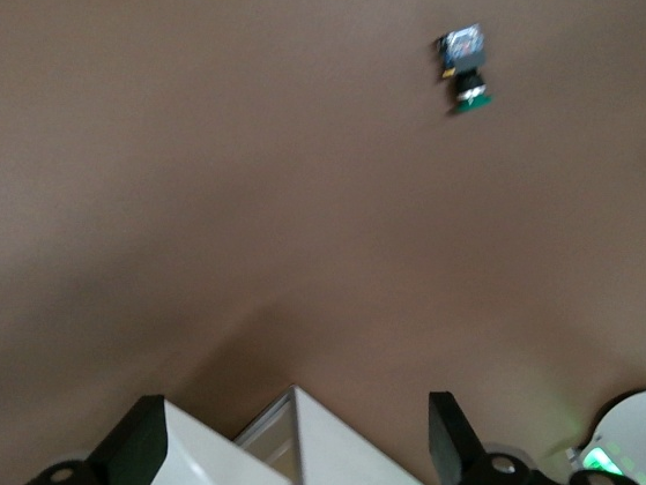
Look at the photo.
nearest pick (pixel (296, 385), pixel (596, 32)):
pixel (596, 32)
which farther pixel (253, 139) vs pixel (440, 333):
pixel (440, 333)
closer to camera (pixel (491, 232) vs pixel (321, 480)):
pixel (321, 480)
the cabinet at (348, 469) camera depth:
0.492 meters
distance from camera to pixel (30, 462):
0.566 meters
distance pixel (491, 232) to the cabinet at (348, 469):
0.316 meters
